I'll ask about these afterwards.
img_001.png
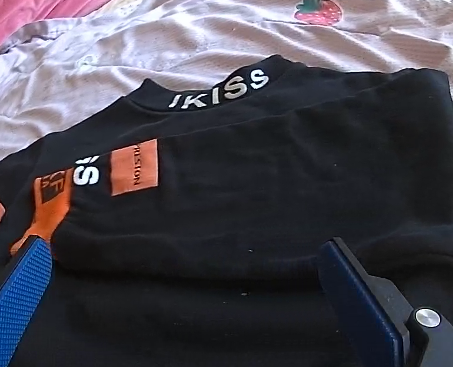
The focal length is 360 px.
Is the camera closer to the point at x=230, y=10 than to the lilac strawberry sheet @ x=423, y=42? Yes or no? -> No.
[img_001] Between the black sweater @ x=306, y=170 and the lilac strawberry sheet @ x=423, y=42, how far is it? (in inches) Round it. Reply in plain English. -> Around 7 inches.
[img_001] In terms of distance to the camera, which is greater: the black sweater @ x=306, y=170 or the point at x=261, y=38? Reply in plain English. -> The point at x=261, y=38 lies farther out.
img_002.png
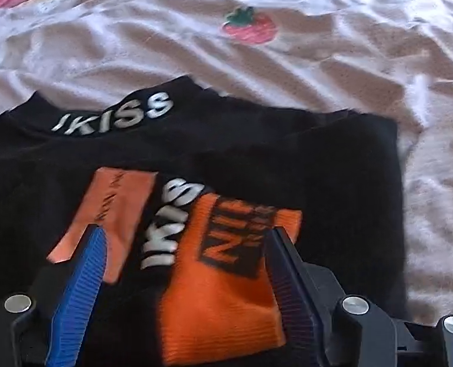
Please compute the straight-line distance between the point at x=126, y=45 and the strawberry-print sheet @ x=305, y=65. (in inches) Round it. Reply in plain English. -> ~7 inches
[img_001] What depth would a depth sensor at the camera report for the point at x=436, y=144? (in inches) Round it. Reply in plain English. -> That's 8 inches.
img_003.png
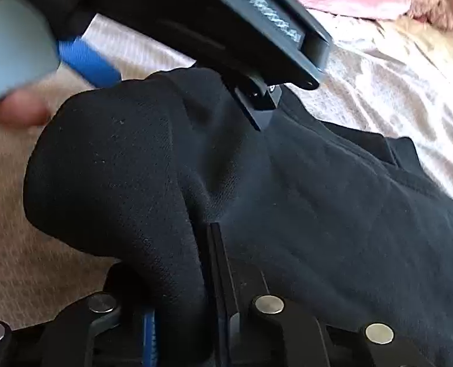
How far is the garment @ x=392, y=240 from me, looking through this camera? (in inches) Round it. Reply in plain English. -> Roughly 7 inches.
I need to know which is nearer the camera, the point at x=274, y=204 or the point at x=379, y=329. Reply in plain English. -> The point at x=379, y=329, it seems.
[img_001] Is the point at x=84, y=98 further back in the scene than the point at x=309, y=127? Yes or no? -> Yes.
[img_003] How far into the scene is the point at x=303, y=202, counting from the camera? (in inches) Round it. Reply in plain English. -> 7 inches.
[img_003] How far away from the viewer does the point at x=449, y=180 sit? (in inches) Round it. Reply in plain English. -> Close to 11 inches.
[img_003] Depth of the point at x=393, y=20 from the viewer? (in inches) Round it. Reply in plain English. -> Depth: 38 inches.
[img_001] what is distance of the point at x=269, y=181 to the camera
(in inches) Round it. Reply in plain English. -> 10 inches from the camera.
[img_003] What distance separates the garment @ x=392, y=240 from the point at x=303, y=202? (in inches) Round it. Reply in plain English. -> Somewhere around 2 inches.
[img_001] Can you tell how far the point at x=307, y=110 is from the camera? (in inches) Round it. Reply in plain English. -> About 11 inches.
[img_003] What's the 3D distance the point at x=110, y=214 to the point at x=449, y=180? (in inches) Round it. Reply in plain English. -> They're about 12 inches apart.
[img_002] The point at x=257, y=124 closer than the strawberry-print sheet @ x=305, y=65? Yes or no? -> Yes.
